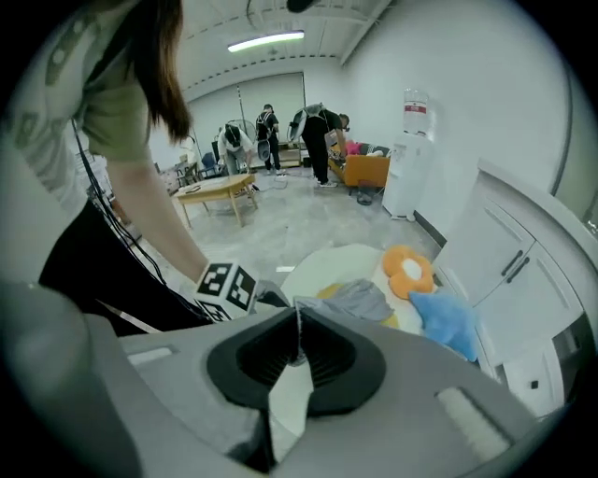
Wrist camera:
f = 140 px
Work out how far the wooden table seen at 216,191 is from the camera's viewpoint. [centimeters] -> 121.7 centimeters.
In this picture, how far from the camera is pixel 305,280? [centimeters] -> 61.2 centimeters.
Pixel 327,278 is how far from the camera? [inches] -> 23.6 inches.
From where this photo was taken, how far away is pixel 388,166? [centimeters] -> 148.1 centimeters.
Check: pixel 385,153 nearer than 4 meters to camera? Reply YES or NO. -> YES.
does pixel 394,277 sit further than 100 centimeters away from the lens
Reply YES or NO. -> NO.
